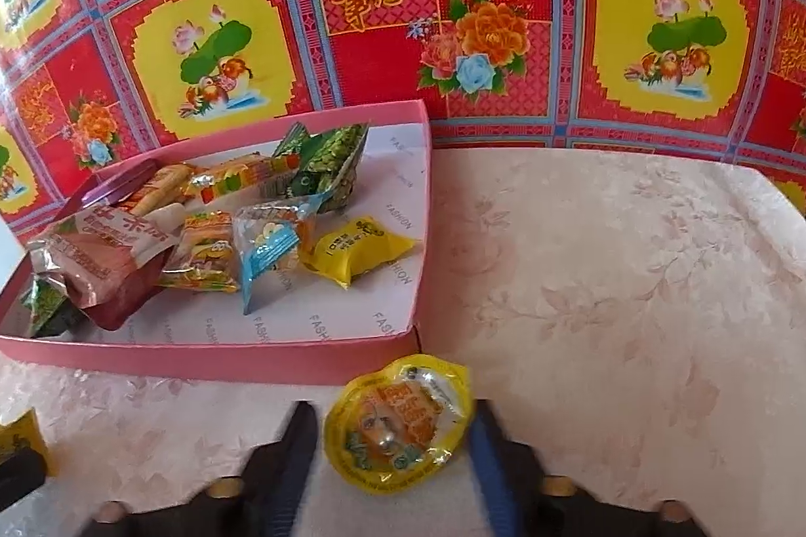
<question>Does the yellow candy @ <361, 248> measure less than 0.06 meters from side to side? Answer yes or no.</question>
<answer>Yes</answer>
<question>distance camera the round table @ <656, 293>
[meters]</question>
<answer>0.149 meters</answer>
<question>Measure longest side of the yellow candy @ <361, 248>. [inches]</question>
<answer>1.5 inches</answer>
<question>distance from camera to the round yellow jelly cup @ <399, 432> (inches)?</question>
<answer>4.4 inches</answer>
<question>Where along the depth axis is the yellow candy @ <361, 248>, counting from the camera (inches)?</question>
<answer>6.4 inches</answer>
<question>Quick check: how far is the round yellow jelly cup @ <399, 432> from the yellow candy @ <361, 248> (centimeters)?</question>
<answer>7.9 centimeters</answer>
